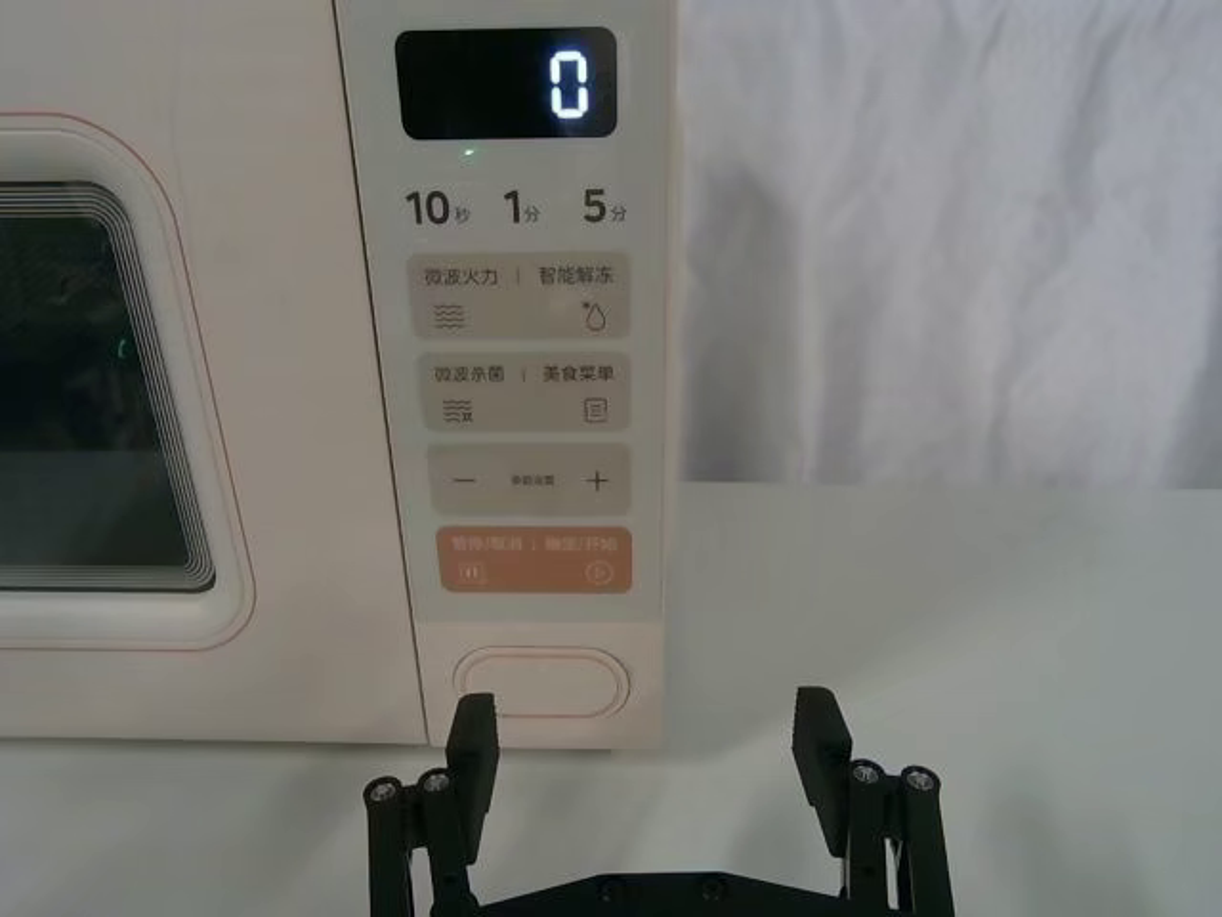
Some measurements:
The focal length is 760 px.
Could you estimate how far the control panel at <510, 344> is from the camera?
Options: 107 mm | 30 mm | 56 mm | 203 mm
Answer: 203 mm
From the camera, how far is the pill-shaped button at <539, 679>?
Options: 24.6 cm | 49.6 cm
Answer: 24.6 cm
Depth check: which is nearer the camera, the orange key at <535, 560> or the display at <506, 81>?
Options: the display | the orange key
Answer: the display
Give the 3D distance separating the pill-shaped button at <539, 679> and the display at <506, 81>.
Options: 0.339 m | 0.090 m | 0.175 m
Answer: 0.175 m
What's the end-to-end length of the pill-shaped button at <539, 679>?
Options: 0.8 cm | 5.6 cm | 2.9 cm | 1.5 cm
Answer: 5.6 cm
